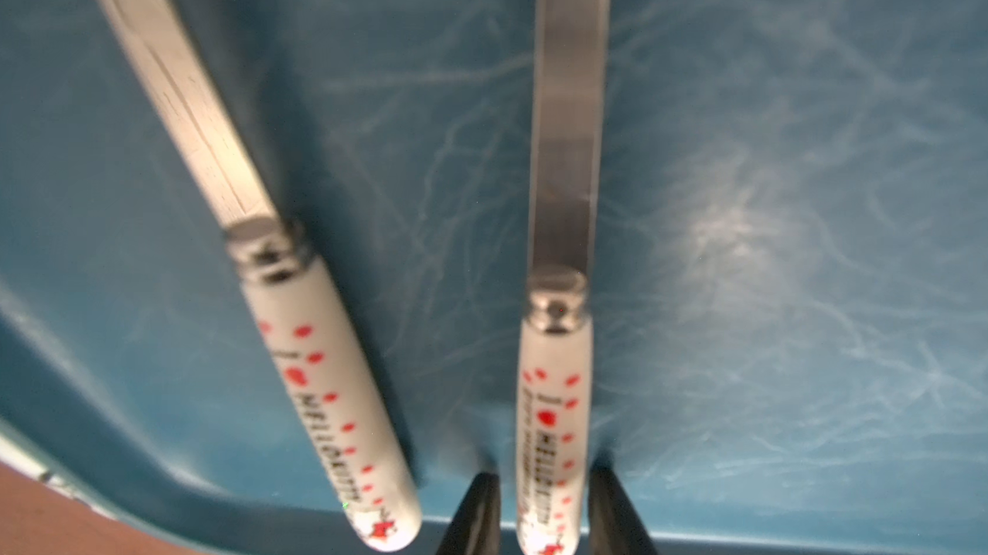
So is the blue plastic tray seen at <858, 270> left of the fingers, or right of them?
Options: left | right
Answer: right
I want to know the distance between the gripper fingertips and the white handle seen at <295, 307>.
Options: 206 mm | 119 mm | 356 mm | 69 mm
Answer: 69 mm
